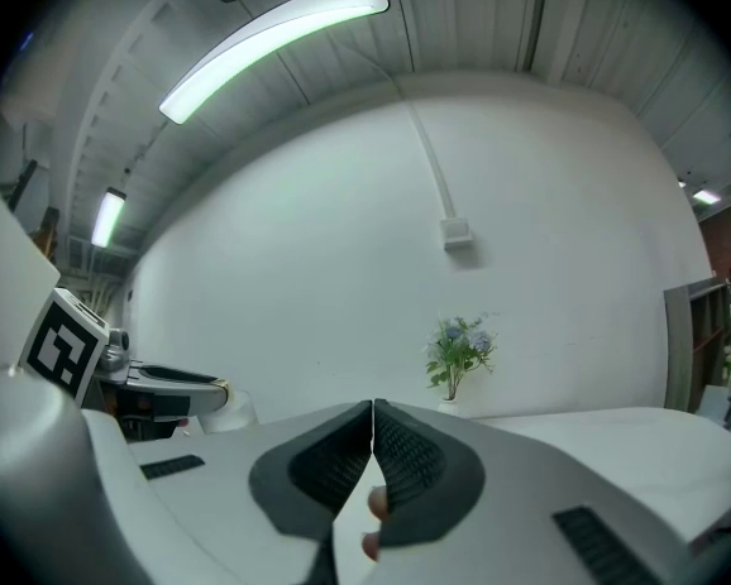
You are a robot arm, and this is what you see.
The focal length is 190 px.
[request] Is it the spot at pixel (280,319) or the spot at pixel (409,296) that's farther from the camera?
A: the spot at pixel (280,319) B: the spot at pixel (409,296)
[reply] A
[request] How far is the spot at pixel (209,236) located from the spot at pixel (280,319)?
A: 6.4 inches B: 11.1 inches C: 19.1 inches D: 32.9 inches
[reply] D
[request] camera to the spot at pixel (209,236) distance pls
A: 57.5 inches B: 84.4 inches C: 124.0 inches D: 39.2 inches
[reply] D
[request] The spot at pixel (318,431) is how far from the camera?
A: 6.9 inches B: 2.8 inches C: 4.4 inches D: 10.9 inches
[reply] B
